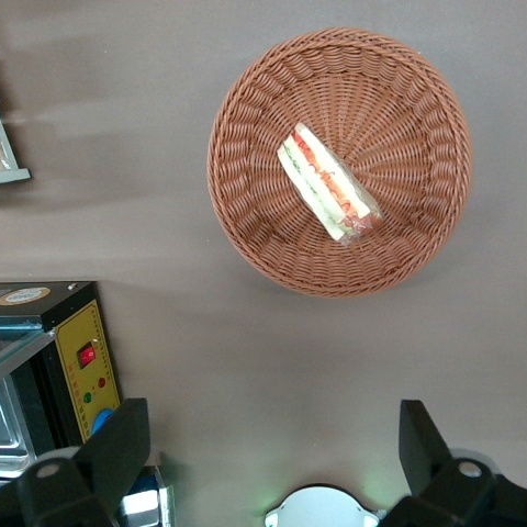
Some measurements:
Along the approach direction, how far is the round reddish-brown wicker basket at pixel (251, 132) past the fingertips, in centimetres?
The round reddish-brown wicker basket at pixel (251, 132): 37.3 centimetres.

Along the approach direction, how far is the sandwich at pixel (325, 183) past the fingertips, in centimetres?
The sandwich at pixel (325, 183): 29.4 centimetres.

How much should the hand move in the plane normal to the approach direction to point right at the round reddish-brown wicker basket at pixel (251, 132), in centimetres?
To center the round reddish-brown wicker basket at pixel (251, 132) on the tool axis, the gripper moves 5.4 centimetres left and 15.6 centimetres up.

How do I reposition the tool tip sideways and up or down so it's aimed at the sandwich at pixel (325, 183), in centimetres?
Slide 3.0 centimetres right and 9.3 centimetres up.

